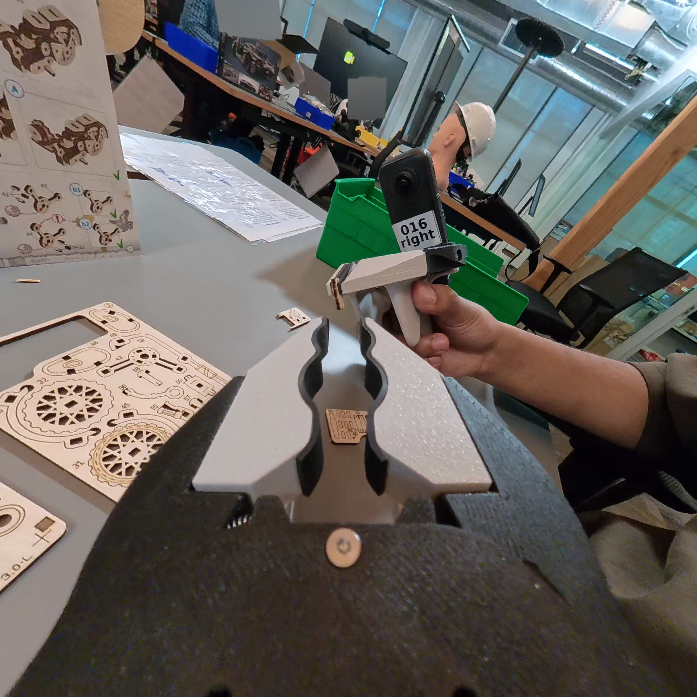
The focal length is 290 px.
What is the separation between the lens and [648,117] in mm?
3805

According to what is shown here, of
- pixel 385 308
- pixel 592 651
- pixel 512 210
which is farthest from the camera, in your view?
pixel 512 210

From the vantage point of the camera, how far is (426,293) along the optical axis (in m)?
0.19

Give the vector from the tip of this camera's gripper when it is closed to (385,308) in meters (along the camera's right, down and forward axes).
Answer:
(0.028, -0.017, 0.074)

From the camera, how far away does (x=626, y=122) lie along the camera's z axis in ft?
12.82

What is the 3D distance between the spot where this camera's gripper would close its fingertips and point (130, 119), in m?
2.66

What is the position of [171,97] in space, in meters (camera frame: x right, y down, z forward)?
(-1.162, -1.647, 1.916)

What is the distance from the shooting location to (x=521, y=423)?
1.119ft

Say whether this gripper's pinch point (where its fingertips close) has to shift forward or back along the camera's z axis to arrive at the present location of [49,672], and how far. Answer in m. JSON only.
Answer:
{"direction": "back", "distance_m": 0.112}

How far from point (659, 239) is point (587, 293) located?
3.93 meters

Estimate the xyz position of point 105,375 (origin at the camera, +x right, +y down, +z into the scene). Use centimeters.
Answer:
(-13.8, 1.5, 16.6)

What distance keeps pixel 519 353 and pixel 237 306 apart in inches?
10.60

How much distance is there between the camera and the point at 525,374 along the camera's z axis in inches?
11.42

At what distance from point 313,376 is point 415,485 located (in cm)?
4.9

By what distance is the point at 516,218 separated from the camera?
1401 millimetres

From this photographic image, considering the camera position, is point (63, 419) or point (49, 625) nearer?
point (49, 625)

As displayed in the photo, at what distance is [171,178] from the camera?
0.40 m

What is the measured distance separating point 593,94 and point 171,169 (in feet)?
21.25

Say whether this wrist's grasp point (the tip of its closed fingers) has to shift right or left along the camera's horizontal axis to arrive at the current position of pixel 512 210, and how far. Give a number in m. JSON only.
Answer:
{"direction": "right", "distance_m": 0.775}

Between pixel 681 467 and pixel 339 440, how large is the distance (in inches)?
13.73

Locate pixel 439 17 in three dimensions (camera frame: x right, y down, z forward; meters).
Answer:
(1.551, -5.615, 4.968)

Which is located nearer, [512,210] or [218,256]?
[218,256]

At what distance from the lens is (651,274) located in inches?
68.15

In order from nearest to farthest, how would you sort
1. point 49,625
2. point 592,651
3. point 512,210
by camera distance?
point 592,651 < point 49,625 < point 512,210

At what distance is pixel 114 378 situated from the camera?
6.59 inches

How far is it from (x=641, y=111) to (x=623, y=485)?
17.018ft
